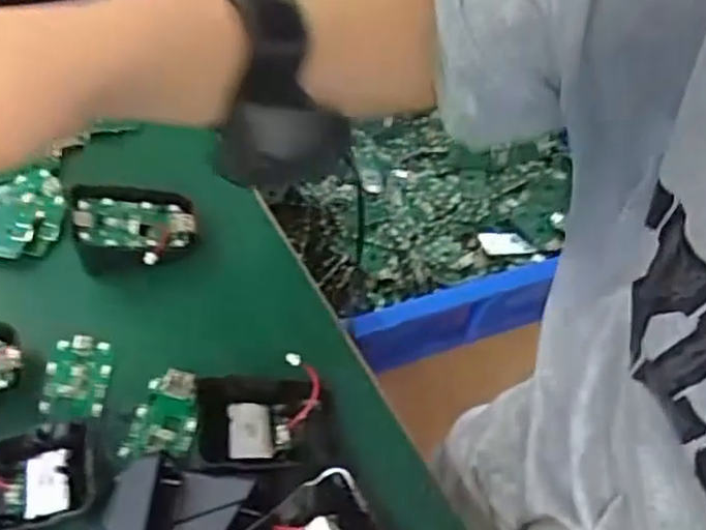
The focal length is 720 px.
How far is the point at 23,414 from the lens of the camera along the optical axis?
352 millimetres

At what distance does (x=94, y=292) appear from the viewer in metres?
0.396

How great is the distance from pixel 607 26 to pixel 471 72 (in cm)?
7.7

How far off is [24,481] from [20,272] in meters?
0.121

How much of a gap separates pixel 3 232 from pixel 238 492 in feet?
0.696

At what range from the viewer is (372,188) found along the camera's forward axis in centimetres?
82.2

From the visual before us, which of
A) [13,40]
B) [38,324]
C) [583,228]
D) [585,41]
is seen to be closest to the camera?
[13,40]

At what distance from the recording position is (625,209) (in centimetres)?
37.5

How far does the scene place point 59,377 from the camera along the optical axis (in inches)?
14.54

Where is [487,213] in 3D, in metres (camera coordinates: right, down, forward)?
(0.151, -0.058, 0.818)

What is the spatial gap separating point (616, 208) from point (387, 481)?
0.184m

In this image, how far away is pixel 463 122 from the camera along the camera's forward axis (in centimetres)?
38.4

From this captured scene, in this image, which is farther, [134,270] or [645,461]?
[134,270]

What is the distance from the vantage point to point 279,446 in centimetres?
35.0

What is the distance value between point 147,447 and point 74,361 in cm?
6.3

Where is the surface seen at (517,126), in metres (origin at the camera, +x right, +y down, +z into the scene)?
(0.087, -0.073, 0.386)

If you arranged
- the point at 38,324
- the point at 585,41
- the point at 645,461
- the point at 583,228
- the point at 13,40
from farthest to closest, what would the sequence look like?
1. the point at 583,228
2. the point at 38,324
3. the point at 645,461
4. the point at 585,41
5. the point at 13,40

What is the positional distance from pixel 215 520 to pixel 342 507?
59 mm

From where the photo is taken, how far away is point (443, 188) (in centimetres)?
83.8

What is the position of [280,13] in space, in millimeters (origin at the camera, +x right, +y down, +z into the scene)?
(-31, -107, 305)

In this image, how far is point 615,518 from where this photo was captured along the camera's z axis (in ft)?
1.237

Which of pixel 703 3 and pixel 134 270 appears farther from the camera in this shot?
pixel 134 270

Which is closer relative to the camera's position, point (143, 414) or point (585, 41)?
point (585, 41)
